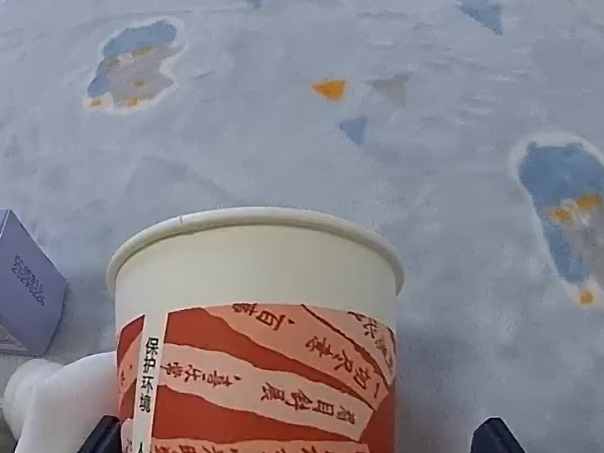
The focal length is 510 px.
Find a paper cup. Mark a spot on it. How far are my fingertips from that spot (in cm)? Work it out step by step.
Where the fingertips would meet: at (309, 429), depth: about 12.9 cm
Paper cup: at (254, 322), depth: about 8.9 cm
Ahead = object depth - fingertip depth = 8.9 - 12.9 = -4.0 cm
Right of the fingertips: about -1.0 cm
Down from the fingertips: about -3.1 cm
Total distance = sqrt(ahead^2 + right^2 + down^2) = sqrt((-4.0)^2 + (-1.0)^2 + (-3.1)^2) = 5.2 cm
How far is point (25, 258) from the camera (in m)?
0.144
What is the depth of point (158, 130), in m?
0.210
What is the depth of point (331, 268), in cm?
9.7
